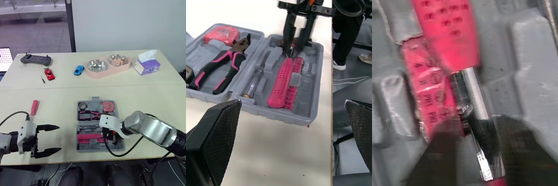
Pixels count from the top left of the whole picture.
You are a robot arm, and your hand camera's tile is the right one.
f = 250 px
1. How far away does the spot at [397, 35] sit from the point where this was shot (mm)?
About 108 mm from the camera.
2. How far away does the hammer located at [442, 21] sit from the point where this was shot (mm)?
About 95 mm from the camera.
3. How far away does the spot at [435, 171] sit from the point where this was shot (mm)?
About 69 mm from the camera.
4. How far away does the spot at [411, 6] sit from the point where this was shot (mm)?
About 108 mm from the camera.
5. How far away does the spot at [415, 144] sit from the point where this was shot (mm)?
About 113 mm from the camera.
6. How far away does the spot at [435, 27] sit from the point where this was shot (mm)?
About 96 mm from the camera.
